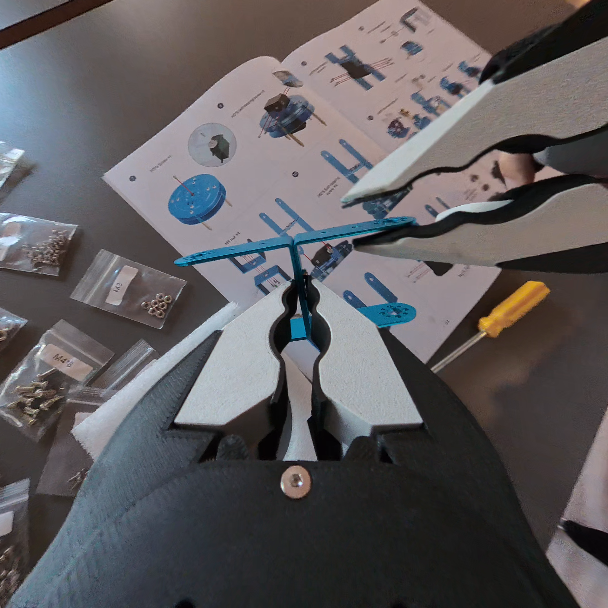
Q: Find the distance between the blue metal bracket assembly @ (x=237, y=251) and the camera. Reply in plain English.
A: The blue metal bracket assembly @ (x=237, y=251) has a depth from the camera of 13.1 cm.
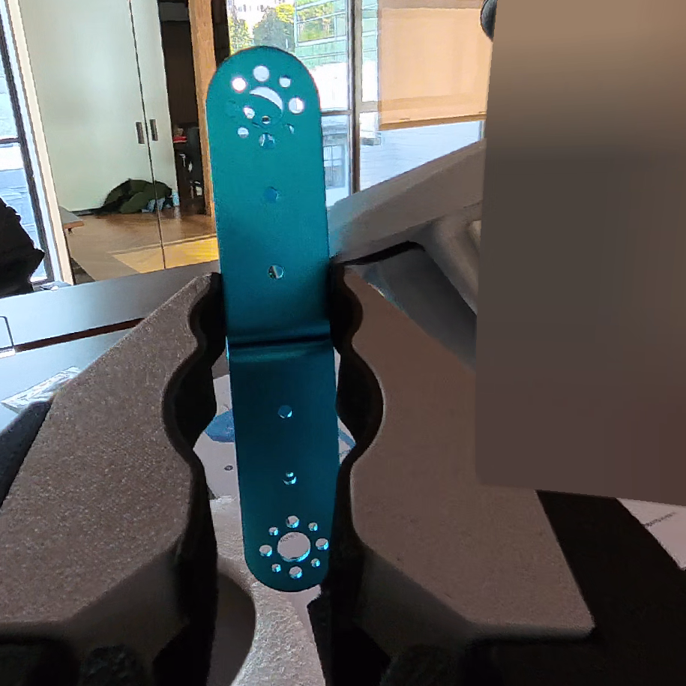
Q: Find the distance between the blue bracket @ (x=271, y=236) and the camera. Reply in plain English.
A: The blue bracket @ (x=271, y=236) has a depth from the camera of 12.8 cm.
